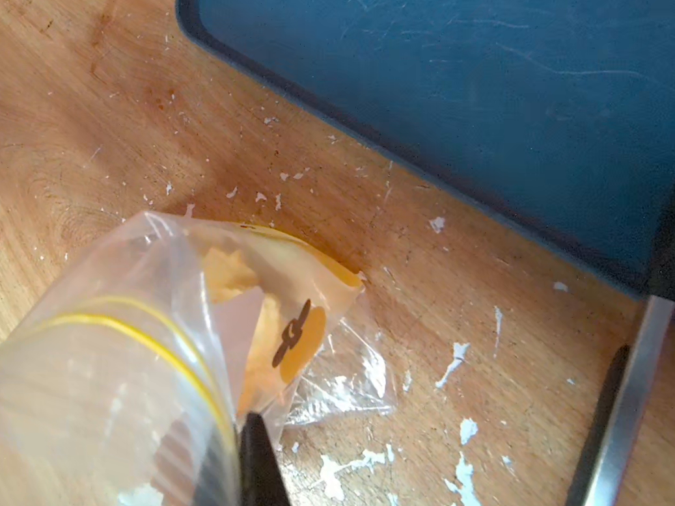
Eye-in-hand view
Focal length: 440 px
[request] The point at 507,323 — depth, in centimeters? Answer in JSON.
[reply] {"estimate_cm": 20.7}
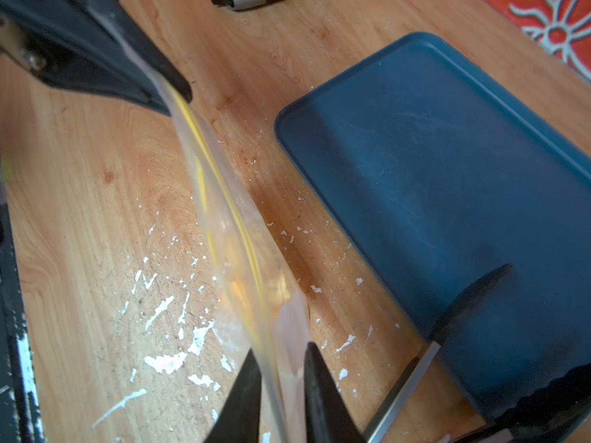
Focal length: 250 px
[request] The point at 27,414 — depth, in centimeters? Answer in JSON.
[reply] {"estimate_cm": 21.5}
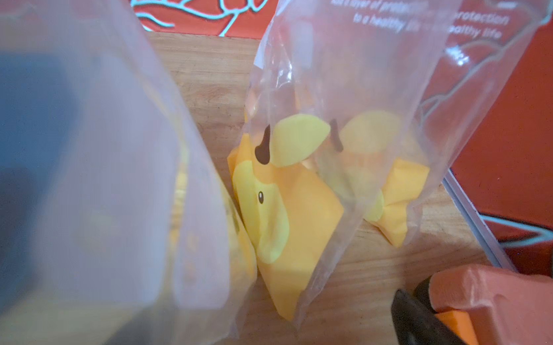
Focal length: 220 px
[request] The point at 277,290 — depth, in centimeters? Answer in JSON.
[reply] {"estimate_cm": 13.3}
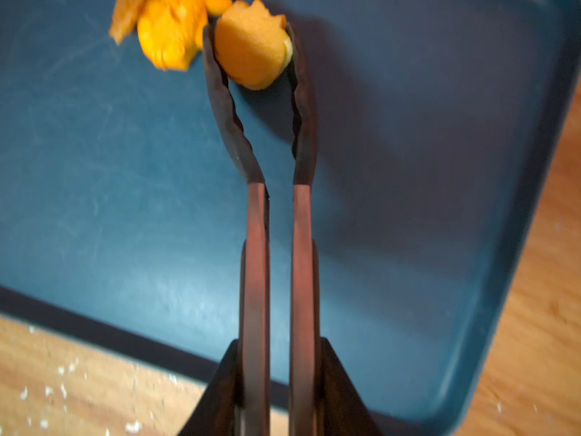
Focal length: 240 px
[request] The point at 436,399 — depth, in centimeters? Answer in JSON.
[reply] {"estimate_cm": 16.2}
